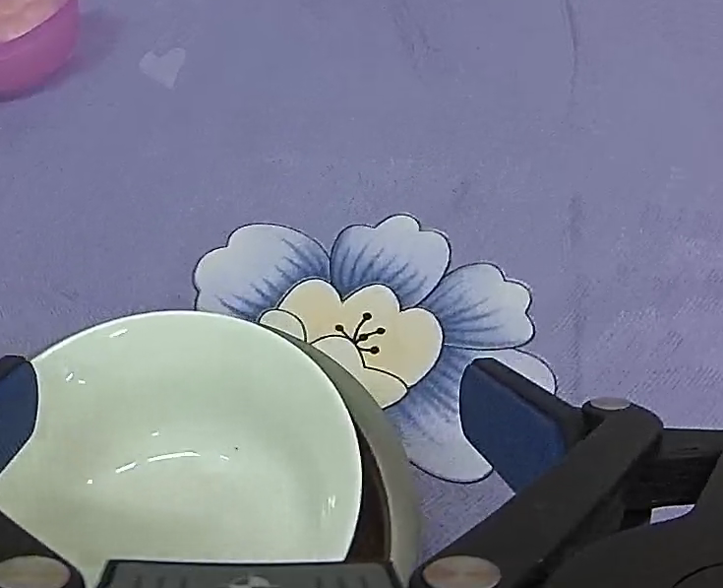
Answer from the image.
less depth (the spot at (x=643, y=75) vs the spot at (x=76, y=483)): spot at (x=76, y=483)
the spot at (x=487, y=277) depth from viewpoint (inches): 10.5
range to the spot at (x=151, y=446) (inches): 8.1
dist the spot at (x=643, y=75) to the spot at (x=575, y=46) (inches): 1.6
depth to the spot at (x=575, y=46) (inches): 13.8
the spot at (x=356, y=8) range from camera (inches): 16.0
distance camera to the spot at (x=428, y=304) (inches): 10.3
